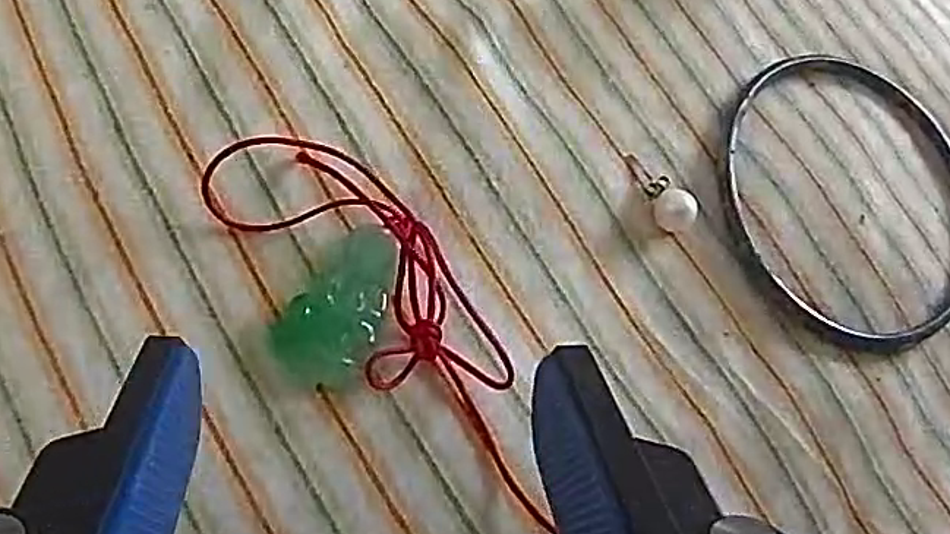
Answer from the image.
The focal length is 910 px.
Q: Sliding the pearl earring toward the green jade pendant? Push it left or right, as the camera sees it?
A: left
Q: If you guide a person facing the camera toward the pearl earring by clock directions, with 12 straight ahead, is it closer to 3 o'clock or 9 o'clock?
A: 9 o'clock
Q: If the photo is revealed on screen with a downward wipe, which of the green jade pendant or the pearl earring shows up first?
A: the pearl earring
